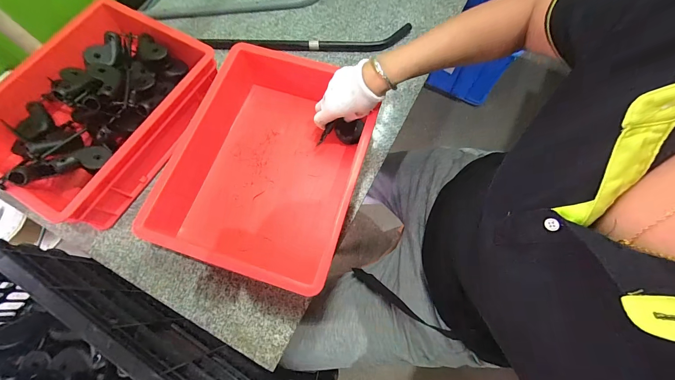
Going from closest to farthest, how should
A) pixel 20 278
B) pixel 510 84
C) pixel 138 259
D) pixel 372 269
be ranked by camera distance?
1. pixel 20 278
2. pixel 138 259
3. pixel 372 269
4. pixel 510 84

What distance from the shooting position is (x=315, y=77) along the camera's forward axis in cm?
48.7

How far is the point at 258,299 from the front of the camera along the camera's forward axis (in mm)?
436

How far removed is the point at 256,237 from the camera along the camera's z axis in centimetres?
46.1

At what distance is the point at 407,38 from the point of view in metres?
0.590

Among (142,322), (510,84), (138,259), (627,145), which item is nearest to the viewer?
(627,145)

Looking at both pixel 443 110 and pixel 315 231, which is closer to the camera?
pixel 315 231

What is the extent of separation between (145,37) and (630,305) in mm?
702

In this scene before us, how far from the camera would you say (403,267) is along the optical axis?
20.83 inches

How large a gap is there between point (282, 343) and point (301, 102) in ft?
1.322

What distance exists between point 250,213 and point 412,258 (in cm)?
29.5

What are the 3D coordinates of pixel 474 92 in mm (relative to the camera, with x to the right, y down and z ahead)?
(613, -436, 1309)

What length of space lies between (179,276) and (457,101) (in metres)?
1.315

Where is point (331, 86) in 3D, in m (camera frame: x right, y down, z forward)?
(-0.009, -0.154, 0.434)

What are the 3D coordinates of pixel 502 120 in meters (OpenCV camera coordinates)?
(0.803, -0.340, 1.419)

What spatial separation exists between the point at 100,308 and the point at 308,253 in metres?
0.267

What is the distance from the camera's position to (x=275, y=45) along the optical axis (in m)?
0.574

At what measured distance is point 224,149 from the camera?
0.509m

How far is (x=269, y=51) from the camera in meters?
0.484

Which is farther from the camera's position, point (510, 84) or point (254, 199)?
point (510, 84)

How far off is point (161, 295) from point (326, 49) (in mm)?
520

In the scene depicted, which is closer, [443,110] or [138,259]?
[138,259]

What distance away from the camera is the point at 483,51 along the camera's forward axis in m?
0.385
